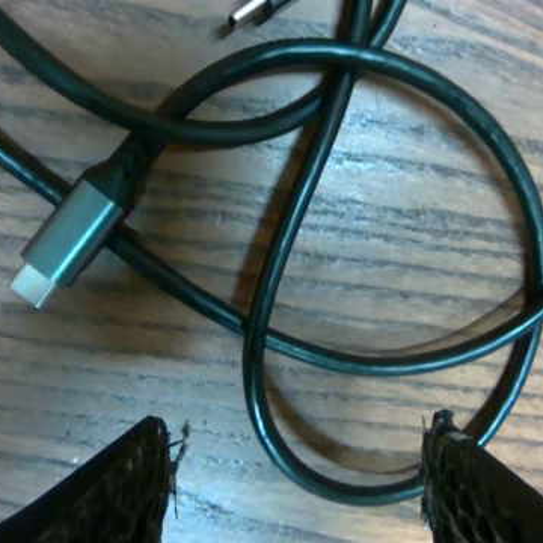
What width must the gripper clear to close on the plug at (x=64, y=248)? (Unit: centimetres) Return JSON. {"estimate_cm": 1.1}
Sanity check: how long is the plug at (x=64, y=248) really? (Unit: centimetres) Return JSON. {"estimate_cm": 3.4}
